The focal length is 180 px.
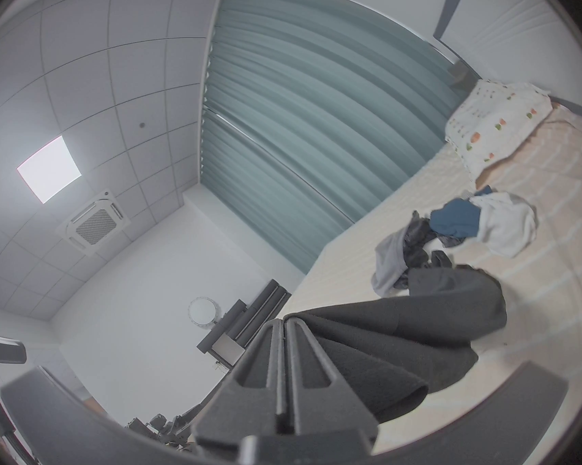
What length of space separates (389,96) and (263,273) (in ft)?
9.732

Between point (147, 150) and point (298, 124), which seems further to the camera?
point (147, 150)

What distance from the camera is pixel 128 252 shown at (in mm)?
2490

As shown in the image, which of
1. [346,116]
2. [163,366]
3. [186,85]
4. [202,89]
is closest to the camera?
[346,116]

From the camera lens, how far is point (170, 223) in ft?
9.946

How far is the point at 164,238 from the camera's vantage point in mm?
2883

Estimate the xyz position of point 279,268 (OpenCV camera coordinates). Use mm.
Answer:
(-202, 646, 3145)

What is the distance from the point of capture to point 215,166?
2.711m

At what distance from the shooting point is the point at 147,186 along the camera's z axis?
2.160 m

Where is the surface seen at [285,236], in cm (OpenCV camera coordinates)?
(-9.5, 6.7, 285.4)

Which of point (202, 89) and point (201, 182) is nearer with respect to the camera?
point (202, 89)

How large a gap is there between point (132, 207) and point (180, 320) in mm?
1993

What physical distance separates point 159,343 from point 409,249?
345.7 cm

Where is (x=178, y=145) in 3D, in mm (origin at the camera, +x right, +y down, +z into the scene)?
(-1672, -1302, 2161)

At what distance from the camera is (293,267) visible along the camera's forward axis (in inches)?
127.77

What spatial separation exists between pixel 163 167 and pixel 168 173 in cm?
17.2

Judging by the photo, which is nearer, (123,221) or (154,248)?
(123,221)

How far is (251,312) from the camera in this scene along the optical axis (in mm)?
2627

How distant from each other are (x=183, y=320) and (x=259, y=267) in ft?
5.236

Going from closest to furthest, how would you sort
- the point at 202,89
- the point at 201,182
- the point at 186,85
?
the point at 186,85 → the point at 202,89 → the point at 201,182

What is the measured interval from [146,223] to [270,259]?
2.425 m

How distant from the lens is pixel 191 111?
6.258ft

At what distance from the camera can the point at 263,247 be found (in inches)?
125.47
